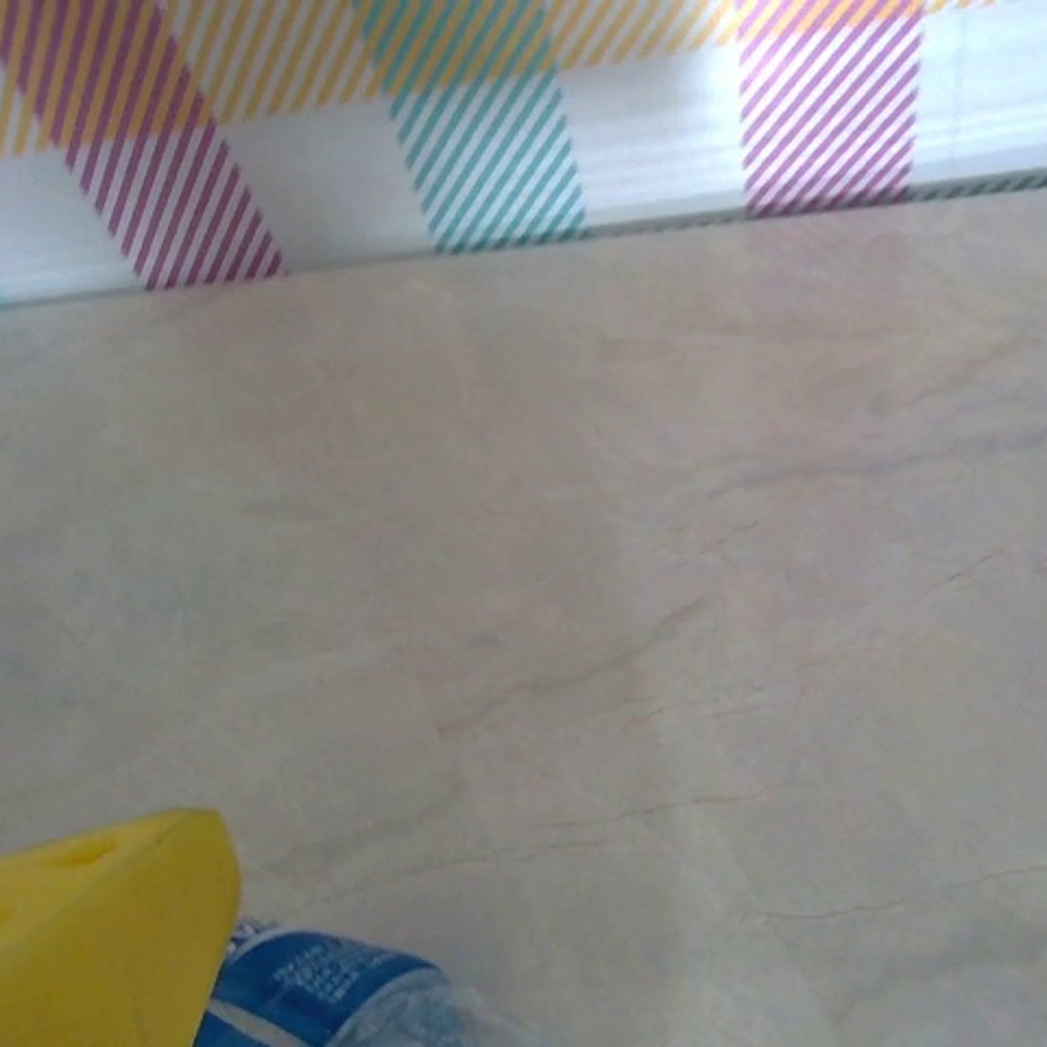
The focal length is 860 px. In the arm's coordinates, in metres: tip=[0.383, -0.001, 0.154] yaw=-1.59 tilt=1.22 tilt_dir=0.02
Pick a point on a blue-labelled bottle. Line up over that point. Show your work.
Blue-labelled bottle: at (319, 982)
Spot straight below the gripper: below the image
Offset right in the image: about -0.078 m
Offset up in the image: about 0.012 m
Image right, in the arm's axes = (cos(yaw), sin(yaw)) = (cos(-1.59), sin(-1.59)) = (-0.019, -1.000)
Image up, in the arm's axes = (-sin(yaw), cos(yaw)) = (1.000, -0.019)
Move = offset right * image right + offset up * image up = -0.078 * (-0.019, -1.000) + 0.012 * (1.000, -0.019) = (0.013, 0.078) m
Goal = tip + move = (0.383, -0.001) + (0.013, 0.078) = (0.396, 0.077) m
Length of the move = sqrt(0.013^2 + 0.078^2) = 0.079 m
Lined up to begin with (within 0.02 m)? 0.079 >= 0.02, so no
